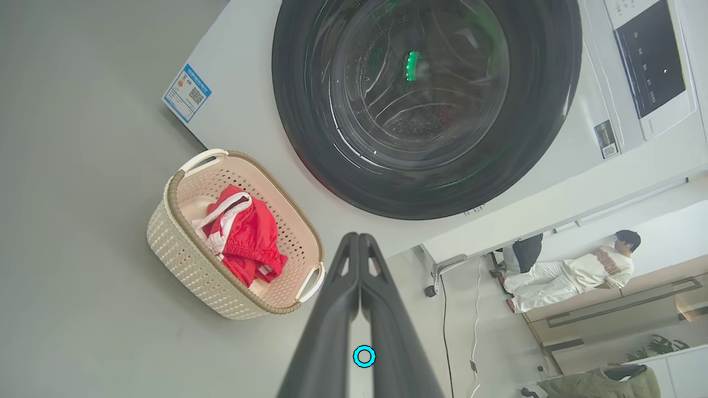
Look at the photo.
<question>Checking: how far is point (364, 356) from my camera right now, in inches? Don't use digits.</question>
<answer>Twenty-eight inches</answer>
